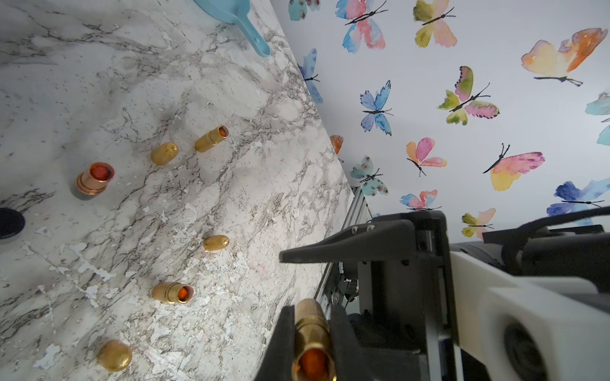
[INFO] depth reading for pixel [305, 20]: 0.594 metres
[INFO] pixel [256, 56] vs the rounded cap seen at [217, 243] closest: the rounded cap seen at [217, 243]
[INFO] pixel [238, 51] z-depth: 0.409 metres
[INFO] spatial distance pixel [238, 51] to the rounded cap seen at [217, 243]: 0.342 metres
[INFO] point-to-point distance pixel [267, 357]–pixel [117, 15]: 0.380 metres
[INFO] pixel [117, 15] depth (from camera): 0.256 metres
